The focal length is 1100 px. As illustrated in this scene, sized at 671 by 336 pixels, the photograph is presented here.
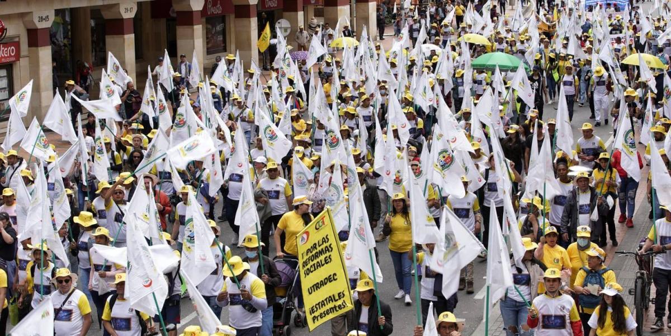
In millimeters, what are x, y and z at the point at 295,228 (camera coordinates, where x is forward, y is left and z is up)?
(13078, 476, -715)

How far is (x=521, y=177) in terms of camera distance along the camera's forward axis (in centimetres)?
1817

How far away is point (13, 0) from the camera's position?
84.9ft

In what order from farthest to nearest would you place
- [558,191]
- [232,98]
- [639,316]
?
[232,98], [558,191], [639,316]

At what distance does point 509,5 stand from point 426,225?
183 feet

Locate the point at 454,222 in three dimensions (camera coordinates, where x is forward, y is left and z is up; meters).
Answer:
(10.27, -1.11, -0.50)

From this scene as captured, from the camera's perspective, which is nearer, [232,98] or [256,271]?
[256,271]

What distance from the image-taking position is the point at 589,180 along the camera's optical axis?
45.9ft

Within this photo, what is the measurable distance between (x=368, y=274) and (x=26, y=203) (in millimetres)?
5145

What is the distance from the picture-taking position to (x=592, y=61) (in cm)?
2573

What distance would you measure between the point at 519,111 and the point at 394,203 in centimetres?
1011

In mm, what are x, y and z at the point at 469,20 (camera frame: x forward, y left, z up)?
(37031, -4530, 4963)

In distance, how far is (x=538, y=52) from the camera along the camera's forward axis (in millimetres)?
29156

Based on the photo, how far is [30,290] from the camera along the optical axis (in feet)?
39.2

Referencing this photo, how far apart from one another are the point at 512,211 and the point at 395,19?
133ft

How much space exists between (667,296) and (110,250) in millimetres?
6495

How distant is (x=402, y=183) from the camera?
1502 cm

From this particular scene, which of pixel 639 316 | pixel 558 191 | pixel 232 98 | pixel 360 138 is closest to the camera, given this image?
pixel 639 316

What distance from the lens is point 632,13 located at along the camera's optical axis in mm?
51500

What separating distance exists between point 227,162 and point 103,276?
260 inches

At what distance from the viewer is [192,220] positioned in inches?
473

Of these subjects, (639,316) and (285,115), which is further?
(285,115)

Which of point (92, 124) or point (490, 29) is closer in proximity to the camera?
point (92, 124)
